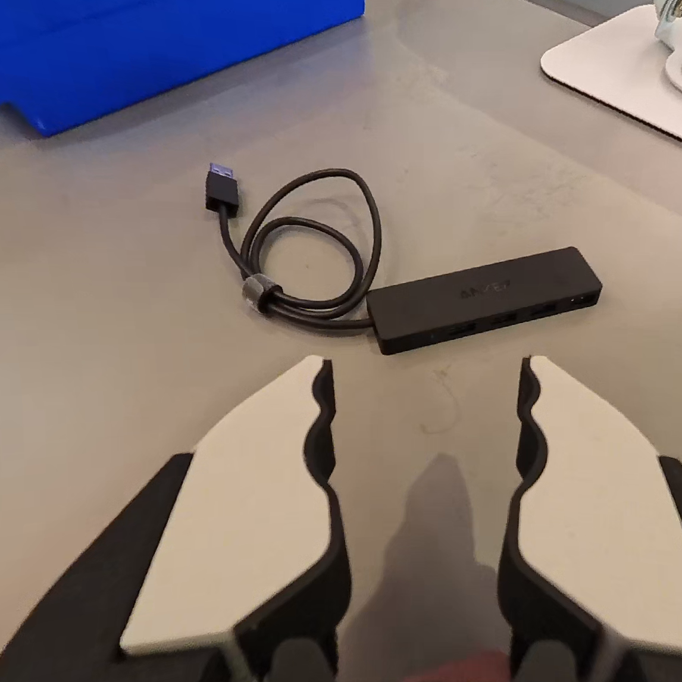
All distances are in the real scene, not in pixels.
point (184, 46) to point (56, 229) straight line: 0.161 m
distance between point (640, 151) and point (463, 134): 0.112 m
point (449, 120) camera range: 0.327 m
distance camera to point (56, 229): 0.299 m
real distance point (240, 466) to point (42, 126): 0.340 m
point (184, 46) camera depth: 0.370 m
point (240, 466) depth: 0.091 m
